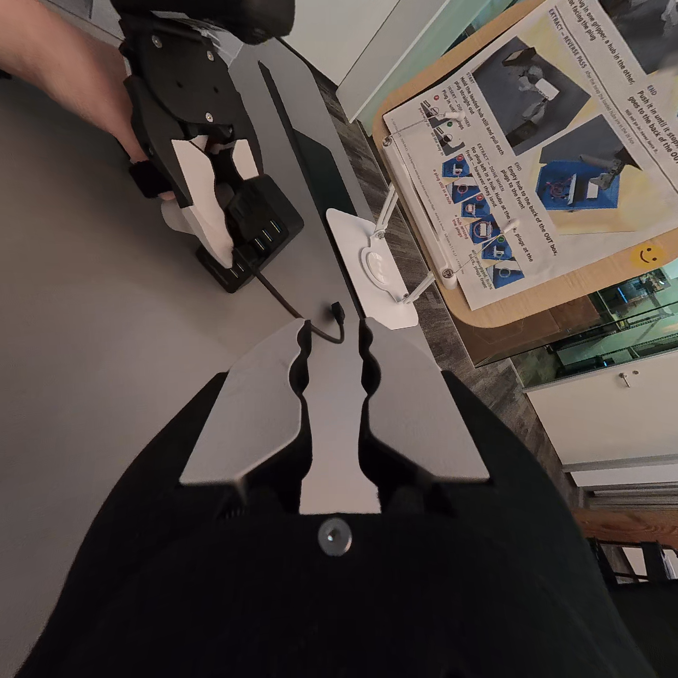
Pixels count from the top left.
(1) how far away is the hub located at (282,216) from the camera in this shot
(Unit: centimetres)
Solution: 21.5
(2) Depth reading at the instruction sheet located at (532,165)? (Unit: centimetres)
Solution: 31.5
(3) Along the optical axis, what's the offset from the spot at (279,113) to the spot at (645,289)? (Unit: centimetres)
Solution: 380.1
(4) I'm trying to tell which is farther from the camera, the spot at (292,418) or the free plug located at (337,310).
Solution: free plug located at (337,310)
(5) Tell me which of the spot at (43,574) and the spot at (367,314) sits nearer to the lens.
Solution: spot at (43,574)
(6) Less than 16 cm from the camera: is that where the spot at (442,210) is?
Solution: No
